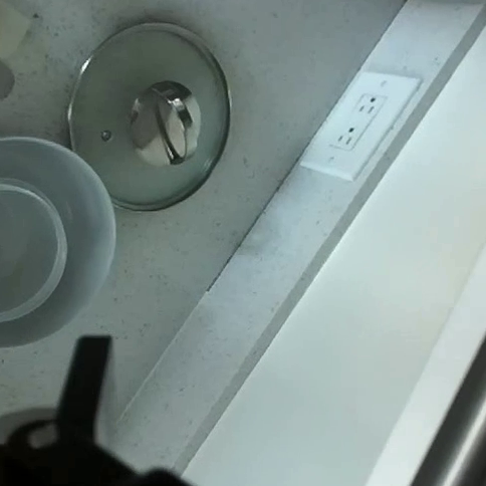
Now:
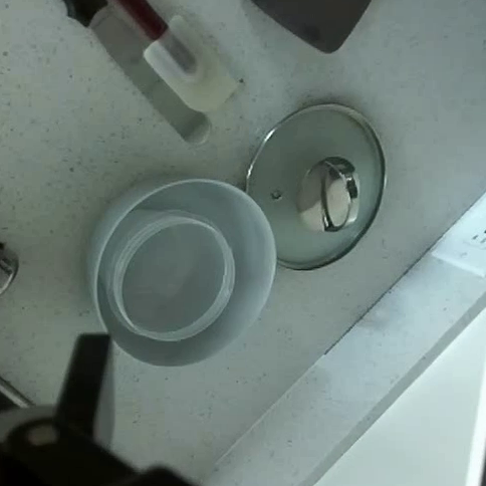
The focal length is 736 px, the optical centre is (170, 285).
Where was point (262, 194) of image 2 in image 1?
[90, 137]
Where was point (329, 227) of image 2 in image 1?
[175, 159]
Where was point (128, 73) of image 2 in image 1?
out of view
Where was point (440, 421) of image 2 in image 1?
[325, 341]
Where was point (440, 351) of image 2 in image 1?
[319, 267]
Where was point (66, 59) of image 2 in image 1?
out of view
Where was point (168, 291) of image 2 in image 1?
[1, 265]
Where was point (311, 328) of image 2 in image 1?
[186, 267]
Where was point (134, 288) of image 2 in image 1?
out of view
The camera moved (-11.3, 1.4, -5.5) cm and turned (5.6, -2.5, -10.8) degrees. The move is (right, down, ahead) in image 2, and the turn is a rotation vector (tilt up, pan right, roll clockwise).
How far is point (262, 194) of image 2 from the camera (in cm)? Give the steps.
Same point in image 1: (90, 137)
Lens distortion: small
Corrected for the turn = (90, 137) rotated by (-5.6, 2.5, 10.8) degrees = (145, 201)
Shift in x = 145 − 262 = -117 px
Pixels from centre = 145 − 170 = -25 px
Depth = (focal length × move right − pixels from centre × move ahead) / shift = (736 × (-11.3) − (-25) × (-5.5)) / (-117) = (-8316.8 − 137.5) / (-117) = -8454.3 / (-117) = 72.3 cm
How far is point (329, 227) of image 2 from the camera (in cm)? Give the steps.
Same point in image 1: (175, 159)
Lens distortion: small
Corrected for the turn = (175, 159) rotated by (-5.6, 2.5, 10.8) degrees = (223, 238)
Shift in x = 223 − 329 = -106 px
Pixels from centre = 223 − 170 = 53 px
Depth = (focal length × move right − pixels from centre × move ahead) / shift = (736 × (-11.3) − 53 × (-5.5)) / (-106) = (-8316.8 − (-291.5)) / (-106) = -8025.3 / (-106) = 75.7 cm
